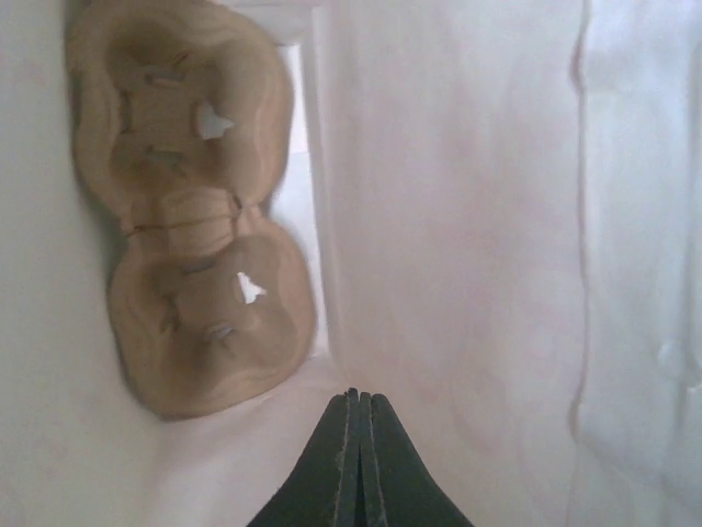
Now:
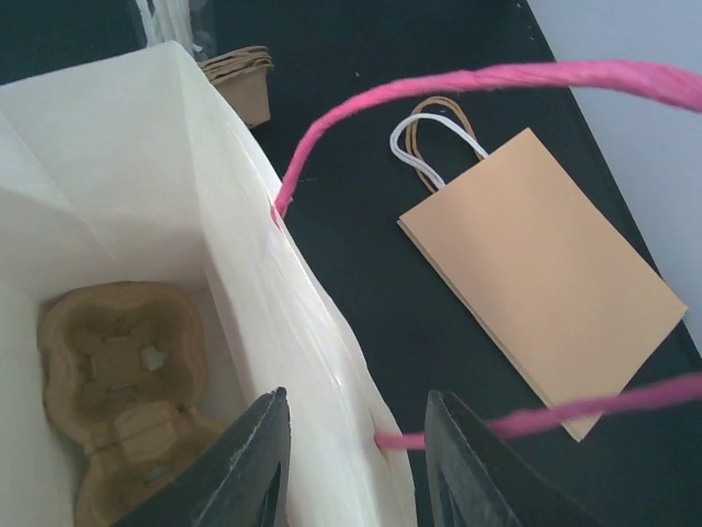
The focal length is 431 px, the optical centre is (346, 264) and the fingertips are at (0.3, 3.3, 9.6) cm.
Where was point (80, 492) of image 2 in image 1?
[115, 274]
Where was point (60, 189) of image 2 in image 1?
out of view
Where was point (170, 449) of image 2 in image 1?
[223, 249]
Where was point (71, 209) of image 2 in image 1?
out of view
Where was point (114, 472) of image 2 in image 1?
[155, 261]
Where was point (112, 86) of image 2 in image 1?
out of view
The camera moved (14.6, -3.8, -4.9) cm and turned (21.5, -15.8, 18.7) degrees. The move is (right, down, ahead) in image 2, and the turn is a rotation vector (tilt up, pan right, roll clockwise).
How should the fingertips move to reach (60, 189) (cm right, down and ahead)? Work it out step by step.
Same point in image 1: out of view, so can't triangulate
Depth by eye: about 18.1 cm
Right of the camera: about -12.2 cm
Down from the camera: about -3.2 cm
Offset = (right, down, depth) - fingertips = (-12.2, -3.2, 18.1) - (0.3, 3.3, 9.6) = (-12.5, -6.5, 8.5) cm
Between the fingers? no
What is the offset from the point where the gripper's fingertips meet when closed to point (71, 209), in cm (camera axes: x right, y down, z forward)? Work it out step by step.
Same point in image 1: out of view, so can't triangulate
Depth by eye: about 19.8 cm
Right of the camera: about -12.8 cm
Down from the camera: about -2.6 cm
Offset = (right, down, depth) - fingertips = (-12.8, -2.6, 19.8) - (0.3, 3.3, 9.6) = (-13.1, -5.9, 10.2) cm
Between the fingers? no
